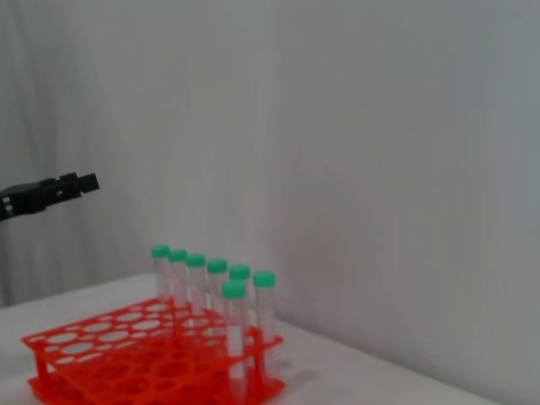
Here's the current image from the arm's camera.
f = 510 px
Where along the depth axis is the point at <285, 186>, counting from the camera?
Approx. 679 mm.
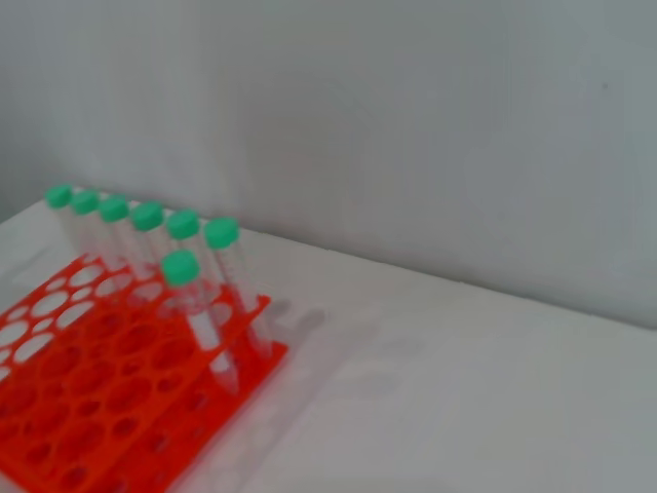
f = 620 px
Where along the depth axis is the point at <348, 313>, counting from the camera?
Approx. 499 mm.
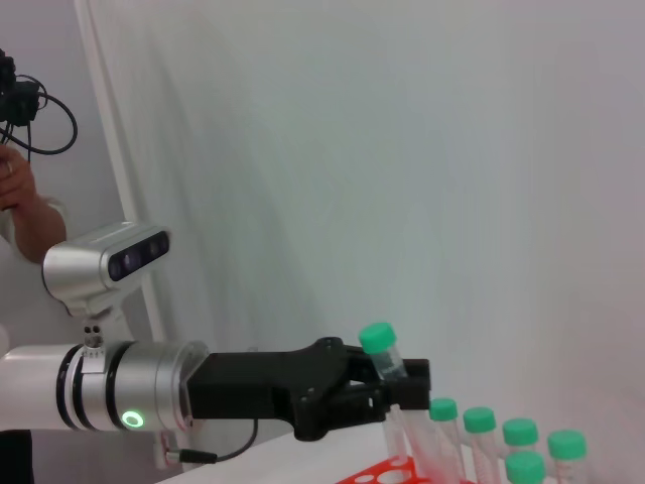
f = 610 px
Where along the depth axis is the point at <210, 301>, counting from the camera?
Approx. 1393 mm.
